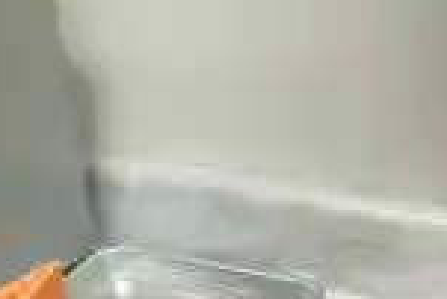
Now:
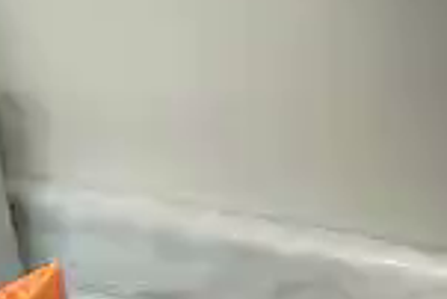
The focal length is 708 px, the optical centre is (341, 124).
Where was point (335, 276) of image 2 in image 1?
[388, 234]
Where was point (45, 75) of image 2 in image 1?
[116, 52]
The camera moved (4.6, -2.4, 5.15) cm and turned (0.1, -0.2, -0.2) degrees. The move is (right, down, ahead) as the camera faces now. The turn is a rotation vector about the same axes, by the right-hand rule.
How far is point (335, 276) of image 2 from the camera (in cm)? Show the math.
In image 1: (388, 234)
Lens distortion: small
Corrected for the turn = (388, 234) rotated by (-0.1, 0.2, 0.2) degrees = (390, 235)
Disparity in x = 390 − 335 = 55 px
Pixels from centre = 390 − 341 = 49 px
Depth = (focal length × move right − pixels from centre × move ahead) / disparity = (708 × 4.6 − 49 × 5.15) / 55 = (3256.8 − 252.35) / 55 = 3004.45 / 55 = 54.6 cm
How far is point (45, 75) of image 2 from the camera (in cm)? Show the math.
In image 1: (116, 52)
Lens distortion: small
Corrected for the turn = (116, 52) rotated by (-0.1, 0.2, 0.2) degrees = (119, 53)
Disparity in x = 119 − 45 = 74 px
Pixels from centre = 119 − 341 = -222 px
Depth = (focal length × move right − pixels from centre × move ahead) / disparity = (708 × 4.6 − (-222) × 5.15) / 74 = (3256.8 − (-1143.3)) / 74 = 4400.1 / 74 = 59.5 cm
